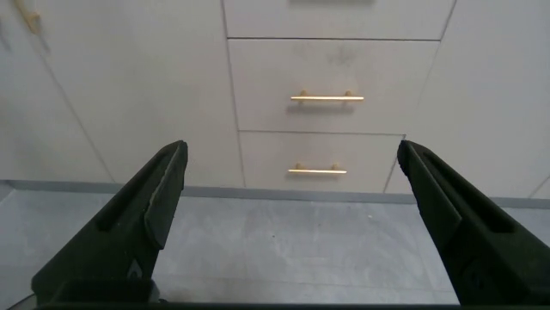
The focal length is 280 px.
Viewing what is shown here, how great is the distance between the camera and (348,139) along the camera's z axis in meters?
0.691

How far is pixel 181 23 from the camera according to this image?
0.526 m

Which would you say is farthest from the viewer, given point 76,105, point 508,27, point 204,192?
point 204,192

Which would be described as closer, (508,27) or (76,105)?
(508,27)

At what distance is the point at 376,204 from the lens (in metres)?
0.909

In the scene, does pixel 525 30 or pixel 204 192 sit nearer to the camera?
pixel 525 30

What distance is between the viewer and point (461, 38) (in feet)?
1.700

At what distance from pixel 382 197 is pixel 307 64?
54.6 centimetres

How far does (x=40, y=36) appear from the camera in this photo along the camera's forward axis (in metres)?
0.558

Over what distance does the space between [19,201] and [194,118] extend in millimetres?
742

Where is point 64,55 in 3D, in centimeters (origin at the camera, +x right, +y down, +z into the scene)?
(-43.8, -20.8, 58.3)

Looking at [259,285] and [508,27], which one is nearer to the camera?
[508,27]

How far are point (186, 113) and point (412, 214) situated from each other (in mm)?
732

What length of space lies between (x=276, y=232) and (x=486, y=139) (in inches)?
23.41

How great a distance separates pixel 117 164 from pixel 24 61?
314mm

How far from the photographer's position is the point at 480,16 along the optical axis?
1.615 ft

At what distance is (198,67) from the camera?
58.4 cm

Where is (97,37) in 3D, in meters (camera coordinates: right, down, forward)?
(-0.349, -0.233, 0.553)

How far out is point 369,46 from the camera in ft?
1.747

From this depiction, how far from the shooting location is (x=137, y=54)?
1.881 feet

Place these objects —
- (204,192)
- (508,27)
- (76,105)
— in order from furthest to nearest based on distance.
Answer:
(204,192), (76,105), (508,27)

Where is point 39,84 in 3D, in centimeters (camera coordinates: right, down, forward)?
(-53.2, -16.0, 63.5)

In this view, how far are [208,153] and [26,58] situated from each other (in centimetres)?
43.3
